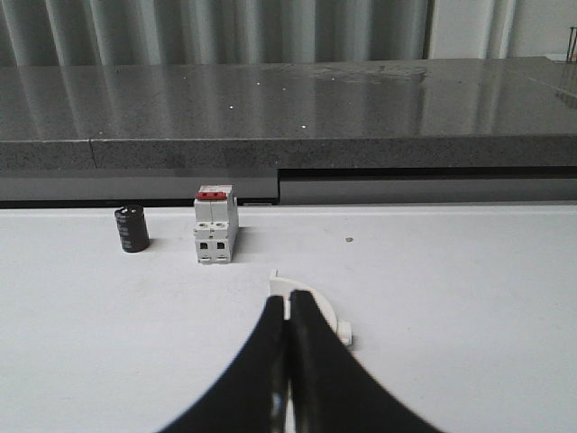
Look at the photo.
Prompt: Range to the black cylinder at (132, 230)? Reply in plain English.
Response: The estimated depth of the black cylinder at (132, 230) from the camera is 19.1 in.

Prompt: Tell me the distance between the camera and the spot at pixel (531, 156). Reply in plain English.
Response: By my estimate, the spot at pixel (531, 156) is 21.0 in from the camera.

Prompt: How far away from the viewer does the spot at pixel (123, 25) sit? Reply in plain English.
Response: The distance between the camera and the spot at pixel (123, 25) comes out to 39.4 in.

Prompt: Estimate the camera's range to the spot at pixel (461, 56). Reply in plain English.
Response: The photo places the spot at pixel (461, 56) at a depth of 39.4 in.

Prompt: How far off is the spot at pixel (215, 42) from whoever took this picture? Reply in plain English.
Response: The spot at pixel (215, 42) has a depth from the camera of 39.4 in.

Prompt: Taking depth into account, what's the distance between the black cylinder at (132, 230) and the spot at pixel (215, 42)? Reply in plain English.
Response: The actual distance between the black cylinder at (132, 230) and the spot at pixel (215, 42) is close to 25.5 in.

